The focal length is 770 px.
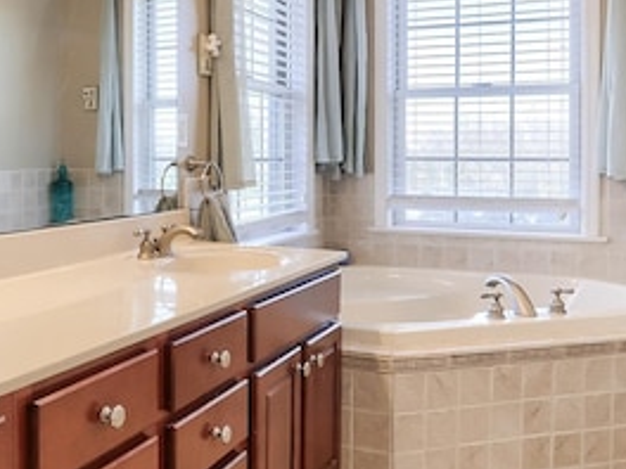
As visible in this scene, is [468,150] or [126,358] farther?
[468,150]

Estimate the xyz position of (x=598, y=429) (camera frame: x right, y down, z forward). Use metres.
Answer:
(0.93, 0.65, 2.88)

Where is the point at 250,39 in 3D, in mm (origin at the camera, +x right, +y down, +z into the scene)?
(-270, -823, 3183)

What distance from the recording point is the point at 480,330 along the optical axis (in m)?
2.71

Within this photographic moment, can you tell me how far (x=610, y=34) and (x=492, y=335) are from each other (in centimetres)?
167

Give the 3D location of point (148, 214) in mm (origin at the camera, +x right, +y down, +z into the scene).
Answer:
(-531, -65, 2410)

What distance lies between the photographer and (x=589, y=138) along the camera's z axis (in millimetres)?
3802

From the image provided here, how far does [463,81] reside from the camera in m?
3.95

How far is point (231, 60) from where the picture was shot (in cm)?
274

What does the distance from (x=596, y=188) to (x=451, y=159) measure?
646mm

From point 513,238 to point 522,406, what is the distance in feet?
4.26

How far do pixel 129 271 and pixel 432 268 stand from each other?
2.22 metres

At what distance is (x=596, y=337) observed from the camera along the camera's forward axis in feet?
9.47

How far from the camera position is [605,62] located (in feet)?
12.0

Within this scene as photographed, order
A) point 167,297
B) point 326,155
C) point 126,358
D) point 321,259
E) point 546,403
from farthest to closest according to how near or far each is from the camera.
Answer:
point 326,155 → point 546,403 → point 321,259 → point 167,297 → point 126,358

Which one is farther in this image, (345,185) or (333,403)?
(345,185)

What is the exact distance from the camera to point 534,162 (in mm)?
3918

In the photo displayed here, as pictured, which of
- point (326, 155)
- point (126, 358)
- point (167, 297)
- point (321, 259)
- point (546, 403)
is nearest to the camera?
point (126, 358)

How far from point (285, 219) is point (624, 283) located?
4.98 ft

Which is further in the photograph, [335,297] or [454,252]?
[454,252]

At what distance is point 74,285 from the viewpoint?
1775mm

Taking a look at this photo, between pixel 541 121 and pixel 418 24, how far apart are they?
76cm

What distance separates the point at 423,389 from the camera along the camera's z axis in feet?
8.40
